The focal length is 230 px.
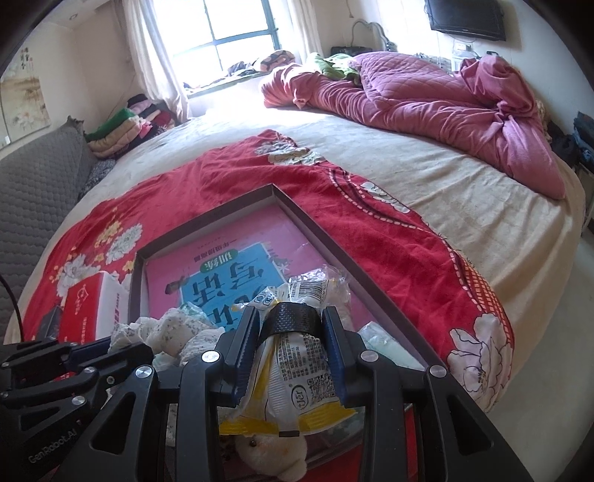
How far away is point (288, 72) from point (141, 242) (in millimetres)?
936

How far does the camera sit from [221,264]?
0.853ft

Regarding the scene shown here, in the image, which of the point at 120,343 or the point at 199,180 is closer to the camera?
the point at 120,343

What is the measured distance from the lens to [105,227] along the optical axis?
0.44 meters

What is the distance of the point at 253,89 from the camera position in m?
2.25

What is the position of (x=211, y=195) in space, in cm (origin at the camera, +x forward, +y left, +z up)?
(39.2, 14.8, 10.6)

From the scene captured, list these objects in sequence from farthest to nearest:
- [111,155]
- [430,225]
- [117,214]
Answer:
[111,155] > [117,214] > [430,225]

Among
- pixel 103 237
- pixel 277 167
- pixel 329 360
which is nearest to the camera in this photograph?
pixel 329 360

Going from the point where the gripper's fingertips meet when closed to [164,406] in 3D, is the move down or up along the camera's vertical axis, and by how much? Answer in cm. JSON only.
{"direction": "down", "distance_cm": 2.0}

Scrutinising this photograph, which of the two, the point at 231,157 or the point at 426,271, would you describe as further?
the point at 231,157

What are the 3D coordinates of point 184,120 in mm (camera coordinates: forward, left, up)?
(1937, 1145, 1415)

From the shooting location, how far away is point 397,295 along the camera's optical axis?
0.618 feet

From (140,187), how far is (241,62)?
3.17m

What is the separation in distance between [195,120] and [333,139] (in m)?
1.32

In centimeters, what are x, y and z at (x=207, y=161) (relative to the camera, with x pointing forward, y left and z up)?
(50.5, 20.9, 22.8)

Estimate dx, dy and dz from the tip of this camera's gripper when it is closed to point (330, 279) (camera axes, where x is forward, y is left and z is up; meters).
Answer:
(0.023, -0.024, 0.019)

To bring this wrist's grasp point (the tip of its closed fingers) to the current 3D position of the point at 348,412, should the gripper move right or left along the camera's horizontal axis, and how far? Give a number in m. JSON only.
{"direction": "right", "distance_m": 0.026}

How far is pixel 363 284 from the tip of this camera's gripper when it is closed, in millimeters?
84

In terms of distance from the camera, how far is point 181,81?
1732mm

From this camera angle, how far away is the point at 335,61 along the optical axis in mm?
868

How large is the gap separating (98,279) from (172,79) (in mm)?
2595

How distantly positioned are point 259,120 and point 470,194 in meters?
0.78

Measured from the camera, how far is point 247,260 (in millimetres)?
257

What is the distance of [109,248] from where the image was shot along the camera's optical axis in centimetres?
37.1

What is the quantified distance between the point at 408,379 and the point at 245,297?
17.7cm

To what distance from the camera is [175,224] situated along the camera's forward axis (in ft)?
1.17

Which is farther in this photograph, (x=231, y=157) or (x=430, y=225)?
(x=231, y=157)
